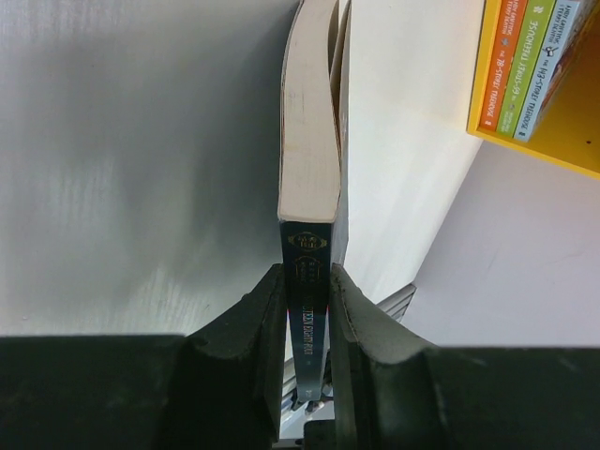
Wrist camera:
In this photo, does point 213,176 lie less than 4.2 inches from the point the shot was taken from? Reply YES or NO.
NO
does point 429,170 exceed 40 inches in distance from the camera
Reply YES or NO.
NO
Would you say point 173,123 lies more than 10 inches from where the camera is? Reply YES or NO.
NO
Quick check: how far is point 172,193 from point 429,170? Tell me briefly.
15.0 inches or so.
